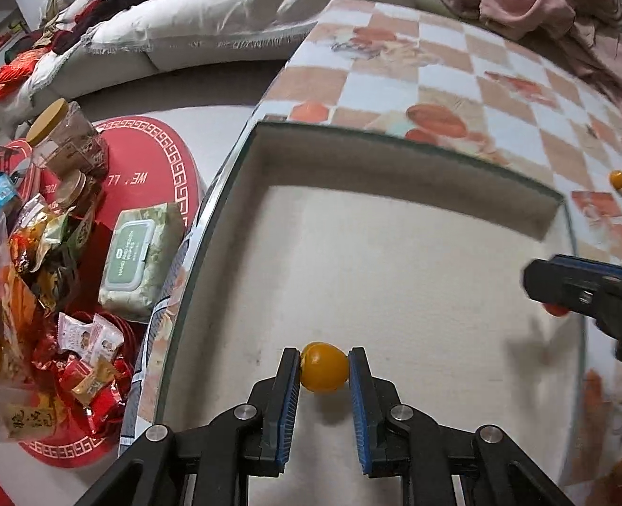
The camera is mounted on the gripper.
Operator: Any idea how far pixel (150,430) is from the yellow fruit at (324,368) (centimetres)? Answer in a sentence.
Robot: distance from pixel (150,430) to the yellow fruit at (324,368) is roughly 7.1cm
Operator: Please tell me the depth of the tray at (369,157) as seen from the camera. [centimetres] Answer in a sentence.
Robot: Along the camera's viewing axis, the tray at (369,157) is 17.1cm out.
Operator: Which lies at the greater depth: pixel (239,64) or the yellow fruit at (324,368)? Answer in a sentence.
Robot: Between the yellow fruit at (324,368) and pixel (239,64), the one that lies farther from the camera is pixel (239,64).
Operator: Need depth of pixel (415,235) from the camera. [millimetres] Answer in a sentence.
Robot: Seen from the camera, pixel (415,235) lies at a depth of 165mm.
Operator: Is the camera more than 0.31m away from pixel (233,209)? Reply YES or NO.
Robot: NO
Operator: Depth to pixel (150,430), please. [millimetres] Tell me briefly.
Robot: The estimated depth of pixel (150,430) from the camera is 63mm.
